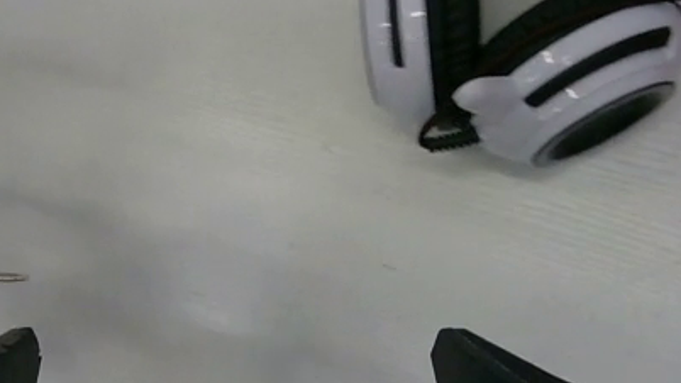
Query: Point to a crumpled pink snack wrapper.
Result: can't see any crumpled pink snack wrapper
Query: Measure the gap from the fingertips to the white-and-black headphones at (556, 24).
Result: 204 mm
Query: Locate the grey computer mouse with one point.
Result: not in this picture
